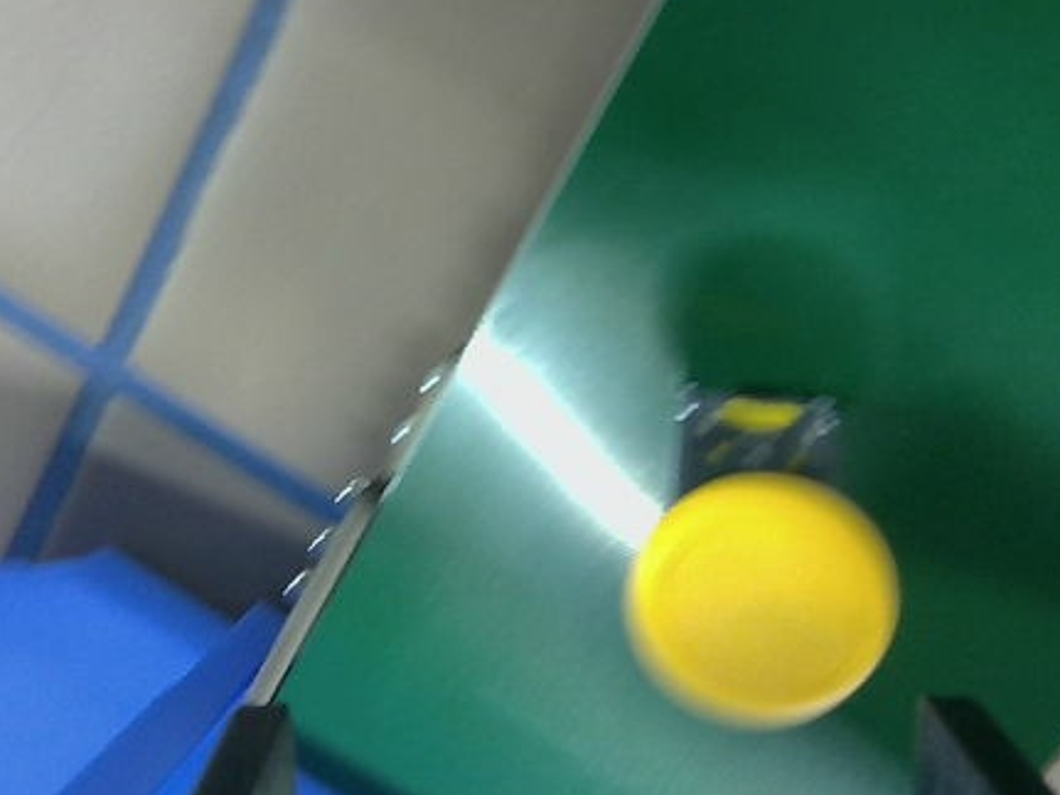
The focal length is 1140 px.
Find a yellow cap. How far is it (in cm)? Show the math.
Location: (761, 604)
Endpoints: (657, 529), (869, 671)
Size in the image = √((869 - 657)² + (671 - 529)²) = 255 px
Actual size ≈ 4.2 cm
Depth = focal length · actual size / size in the image = 1140 · 4.2 / 255 = 18.8 cm
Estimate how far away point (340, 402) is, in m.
0.33
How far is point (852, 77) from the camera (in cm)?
21.7
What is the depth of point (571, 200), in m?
0.23
